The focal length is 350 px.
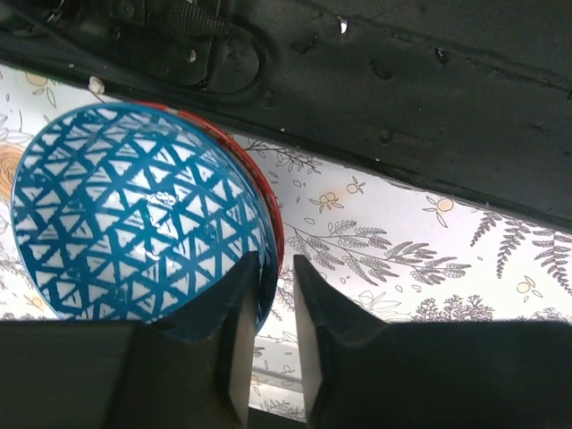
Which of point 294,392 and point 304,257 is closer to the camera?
point 304,257

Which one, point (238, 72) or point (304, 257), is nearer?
point (304, 257)

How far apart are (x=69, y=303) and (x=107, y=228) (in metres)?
0.04

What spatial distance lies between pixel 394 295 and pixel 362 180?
0.08 m

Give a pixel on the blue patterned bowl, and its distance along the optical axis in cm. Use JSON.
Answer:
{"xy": [134, 214], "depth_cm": 17.1}

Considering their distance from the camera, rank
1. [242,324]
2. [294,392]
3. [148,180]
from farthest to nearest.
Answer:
[294,392], [148,180], [242,324]

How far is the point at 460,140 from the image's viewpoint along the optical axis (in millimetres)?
181

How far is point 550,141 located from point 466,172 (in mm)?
42

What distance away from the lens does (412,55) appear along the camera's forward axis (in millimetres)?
170

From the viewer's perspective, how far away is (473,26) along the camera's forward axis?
0.16 m

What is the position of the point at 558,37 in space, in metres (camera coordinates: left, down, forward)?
(-0.129, -0.083, 0.160)

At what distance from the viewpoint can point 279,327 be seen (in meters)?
0.23

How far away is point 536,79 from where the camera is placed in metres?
0.17

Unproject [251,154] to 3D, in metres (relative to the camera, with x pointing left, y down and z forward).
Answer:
(0.015, -0.035, 0.195)

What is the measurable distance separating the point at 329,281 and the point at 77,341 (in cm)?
19.4

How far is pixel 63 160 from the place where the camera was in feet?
0.49

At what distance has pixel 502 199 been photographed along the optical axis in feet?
0.62

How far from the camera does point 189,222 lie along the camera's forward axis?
0.17 meters
